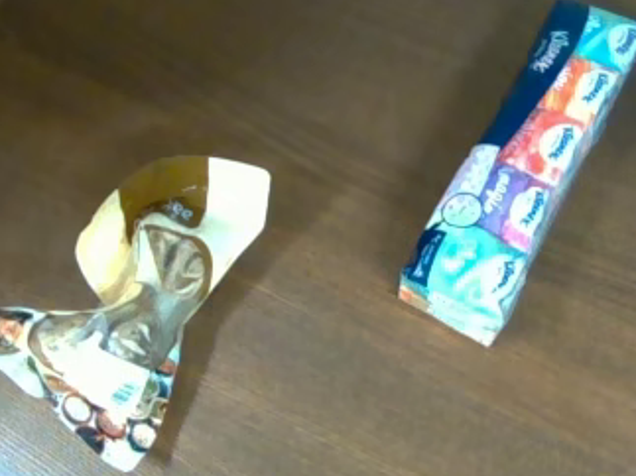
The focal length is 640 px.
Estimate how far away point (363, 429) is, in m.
0.43
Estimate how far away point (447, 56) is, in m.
0.54
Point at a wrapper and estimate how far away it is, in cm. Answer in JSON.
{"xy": [91, 358], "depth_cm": 40.6}
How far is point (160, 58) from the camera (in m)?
0.55
